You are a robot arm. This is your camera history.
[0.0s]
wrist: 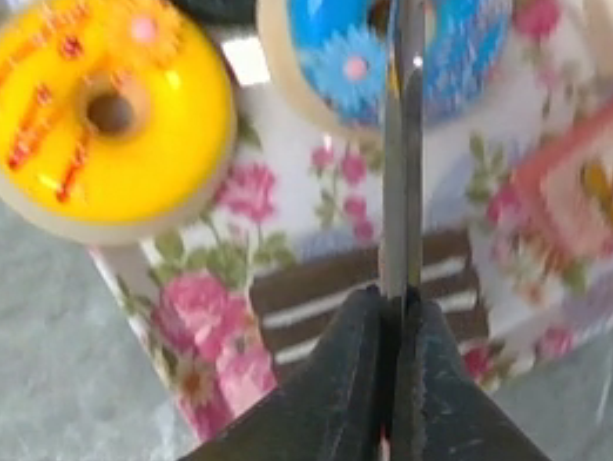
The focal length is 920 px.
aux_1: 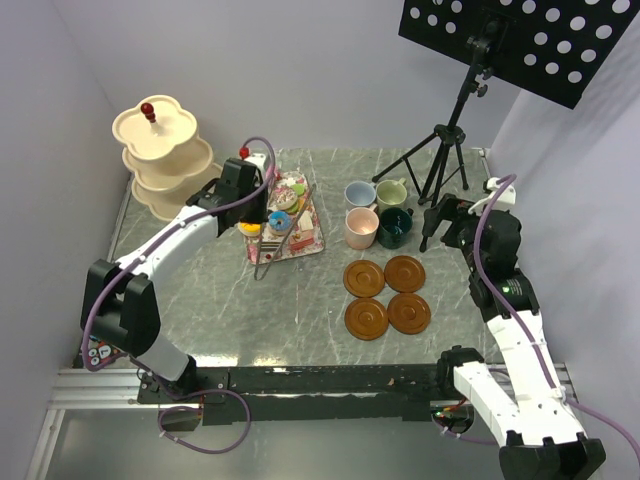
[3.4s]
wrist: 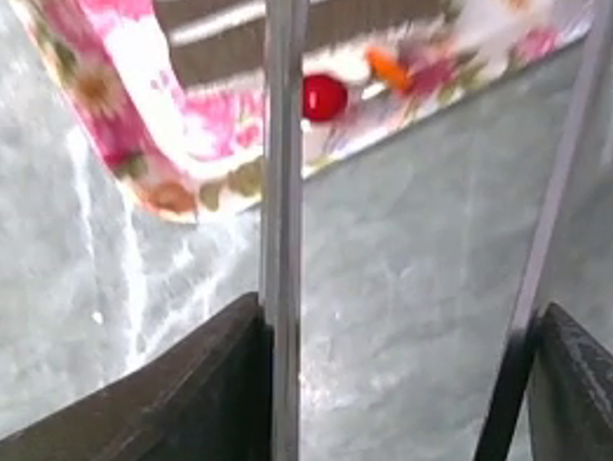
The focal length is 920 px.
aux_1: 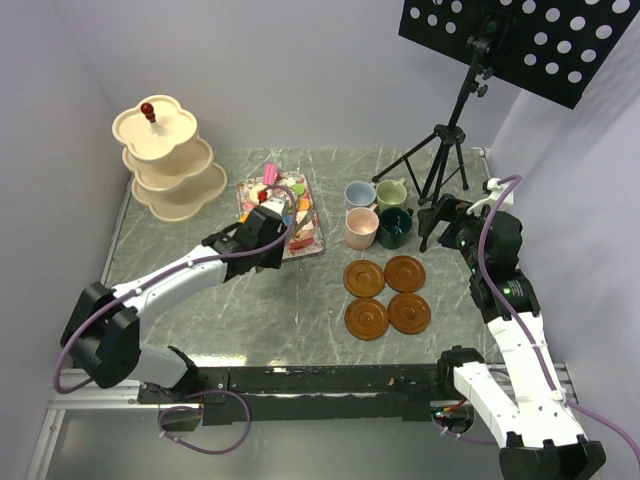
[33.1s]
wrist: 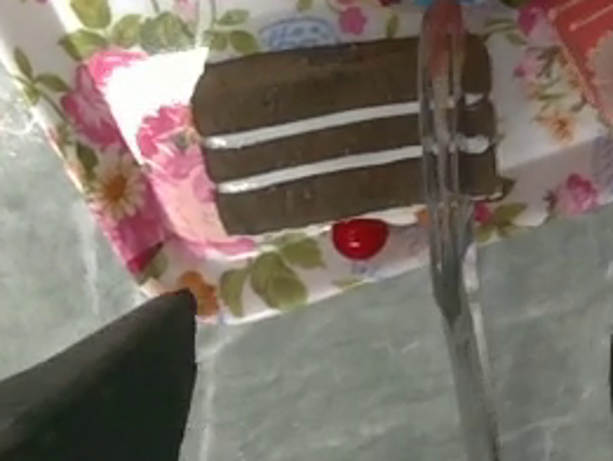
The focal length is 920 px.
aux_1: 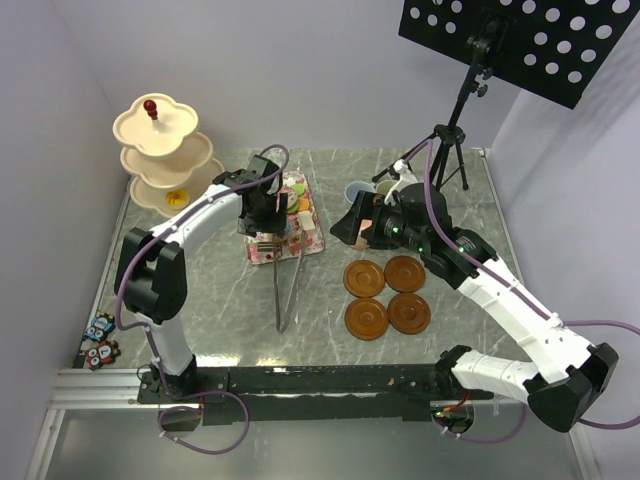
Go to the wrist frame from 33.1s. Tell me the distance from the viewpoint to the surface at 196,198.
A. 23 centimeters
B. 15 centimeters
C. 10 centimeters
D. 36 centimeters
A.
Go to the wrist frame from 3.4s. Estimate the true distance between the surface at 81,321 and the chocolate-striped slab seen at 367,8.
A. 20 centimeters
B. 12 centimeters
B.
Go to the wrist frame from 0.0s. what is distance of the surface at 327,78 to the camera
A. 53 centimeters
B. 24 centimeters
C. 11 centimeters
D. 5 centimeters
B.
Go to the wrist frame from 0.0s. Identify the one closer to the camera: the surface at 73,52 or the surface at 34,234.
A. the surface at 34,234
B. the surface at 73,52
B.
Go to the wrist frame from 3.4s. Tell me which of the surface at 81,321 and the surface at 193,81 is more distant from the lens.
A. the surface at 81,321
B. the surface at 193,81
A.
